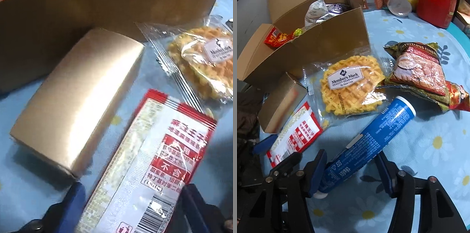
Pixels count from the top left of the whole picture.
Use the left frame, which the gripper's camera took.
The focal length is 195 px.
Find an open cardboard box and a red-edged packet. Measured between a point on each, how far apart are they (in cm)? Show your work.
Open cardboard box: at (85, 3), depth ~ 10.2 cm
Red-edged packet: at (141, 174), depth ~ 11.5 cm
Offset across the image ~ 11.5 cm
Depth offset = 11.5 - 10.2 = 1.3 cm
Total distance = sqrt(offset across the image**2 + depth offset**2) = sqrt(11.5**2 + 1.3**2) = 11.6 cm
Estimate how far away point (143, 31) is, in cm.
14.4
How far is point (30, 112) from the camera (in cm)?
9.7
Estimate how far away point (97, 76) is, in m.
0.111
